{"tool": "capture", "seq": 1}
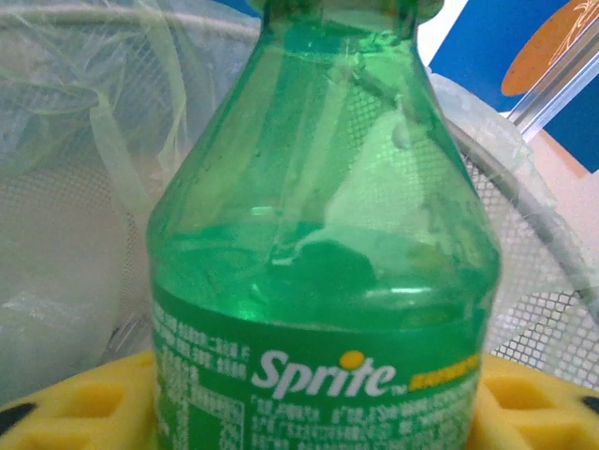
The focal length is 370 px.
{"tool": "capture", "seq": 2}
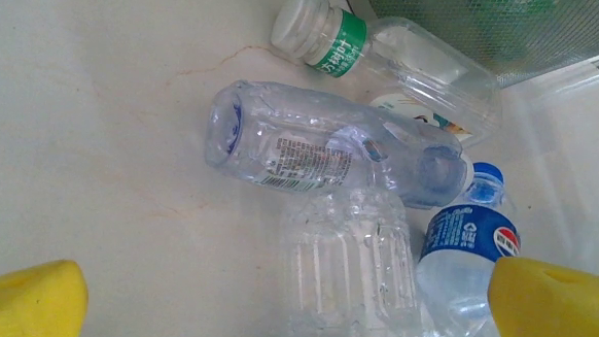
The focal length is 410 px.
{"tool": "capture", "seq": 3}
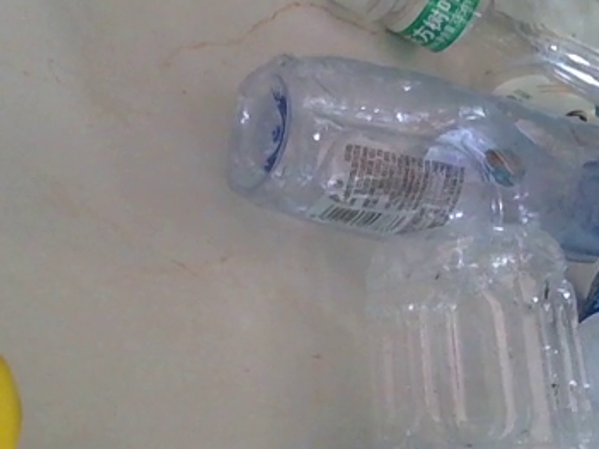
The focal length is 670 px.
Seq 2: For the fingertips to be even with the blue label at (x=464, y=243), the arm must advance 11 cm.
